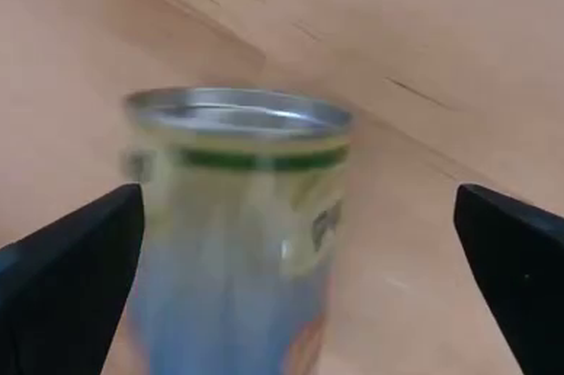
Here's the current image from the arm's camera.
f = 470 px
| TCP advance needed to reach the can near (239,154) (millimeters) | 33 |
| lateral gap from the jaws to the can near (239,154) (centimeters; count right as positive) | -2 |
